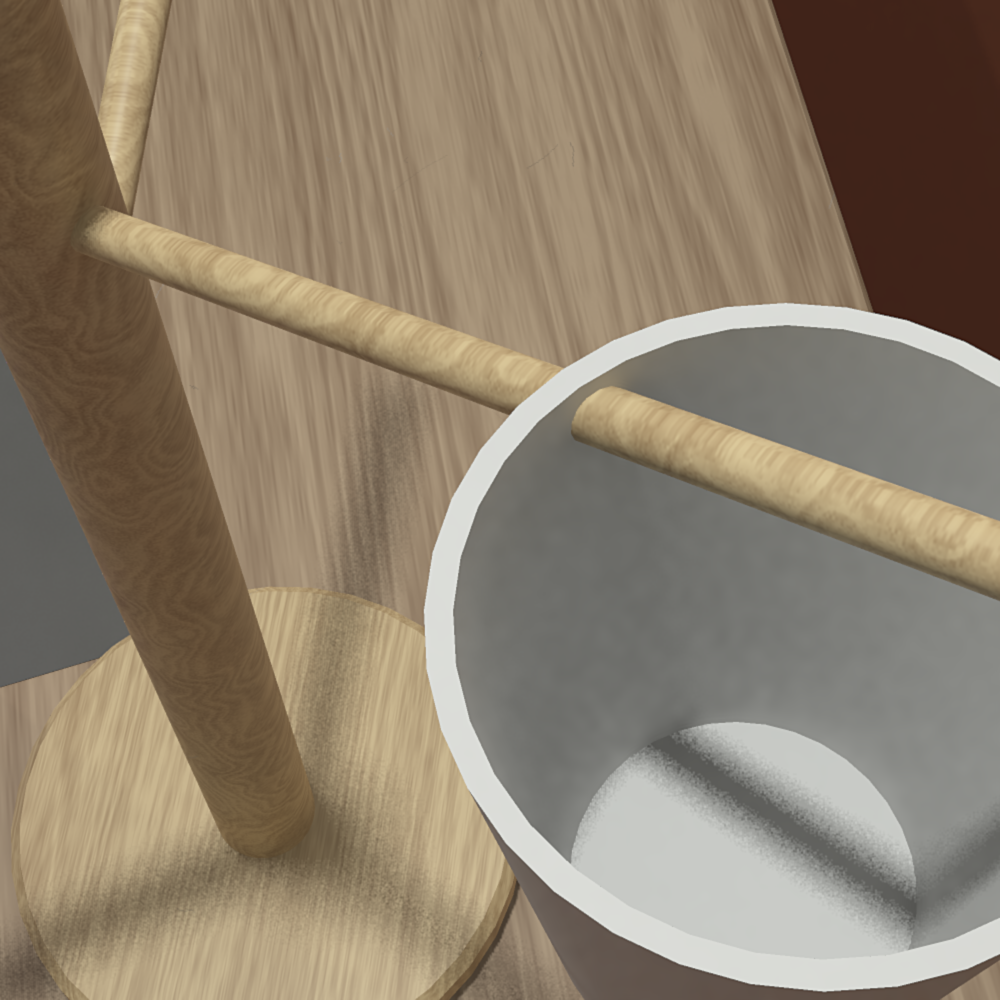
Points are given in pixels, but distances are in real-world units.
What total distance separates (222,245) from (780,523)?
391 mm

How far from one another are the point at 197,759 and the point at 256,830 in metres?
0.043

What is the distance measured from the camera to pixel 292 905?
1.597ft

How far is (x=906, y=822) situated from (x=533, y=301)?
34.0 centimetres

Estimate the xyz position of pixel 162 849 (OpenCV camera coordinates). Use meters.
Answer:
(-0.086, 0.089, 0.495)

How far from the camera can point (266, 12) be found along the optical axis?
656 millimetres

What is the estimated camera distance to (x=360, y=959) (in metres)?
0.479

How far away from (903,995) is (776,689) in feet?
0.294

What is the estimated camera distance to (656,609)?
257 millimetres

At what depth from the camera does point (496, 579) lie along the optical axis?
0.714ft

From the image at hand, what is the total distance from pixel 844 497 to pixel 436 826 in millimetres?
316

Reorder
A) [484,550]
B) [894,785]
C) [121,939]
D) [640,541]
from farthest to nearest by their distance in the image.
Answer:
[121,939] → [894,785] → [640,541] → [484,550]

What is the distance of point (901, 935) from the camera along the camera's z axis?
0.879 feet

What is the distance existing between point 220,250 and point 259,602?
0.280m

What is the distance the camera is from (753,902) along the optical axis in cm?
27.1

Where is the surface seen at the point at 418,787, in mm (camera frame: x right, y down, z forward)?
(-21, 75, 501)

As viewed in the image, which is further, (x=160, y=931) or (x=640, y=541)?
(x=160, y=931)

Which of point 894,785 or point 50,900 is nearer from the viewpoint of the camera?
point 894,785

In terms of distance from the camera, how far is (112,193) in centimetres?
27.9

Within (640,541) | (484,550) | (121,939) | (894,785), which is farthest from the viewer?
(121,939)

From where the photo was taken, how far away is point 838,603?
256mm

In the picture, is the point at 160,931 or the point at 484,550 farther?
the point at 160,931

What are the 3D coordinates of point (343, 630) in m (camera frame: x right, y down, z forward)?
(-0.042, 0.035, 0.524)
